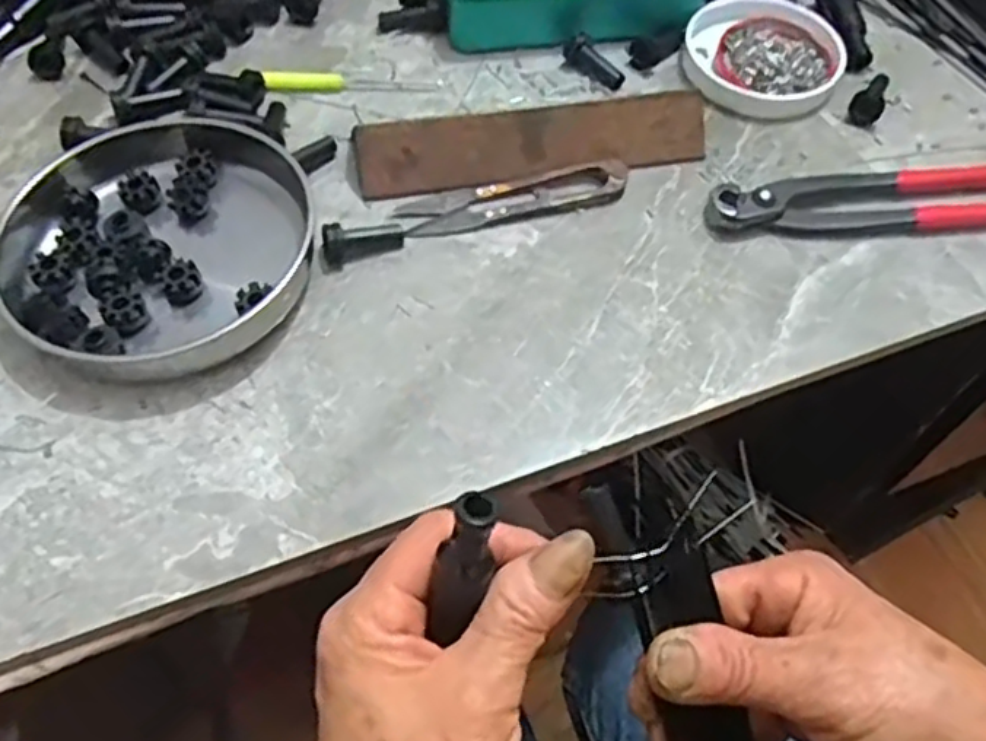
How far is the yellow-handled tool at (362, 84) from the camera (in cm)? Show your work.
Edges: (263, 81), (442, 85)
Real size parallel to the image plane: about 10.0 cm
Size in the image = sqrt((442 - 263)^2 + (85 - 81)^2) = 179 px
Focal length: about 860 px
Depth = focal length * real size / size in the image = 860 * 10.0 / 179 = 48.0 cm
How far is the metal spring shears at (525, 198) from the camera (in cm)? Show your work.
Edges: (392, 218), (627, 170)
Real size parallel to the image plane: about 12.0 cm
Size in the image = sqrt((627 - 392)^2 + (218 - 170)^2) = 240 px
Depth = focal length * real size / size in the image = 860 * 12.0 / 240 = 43.0 cm
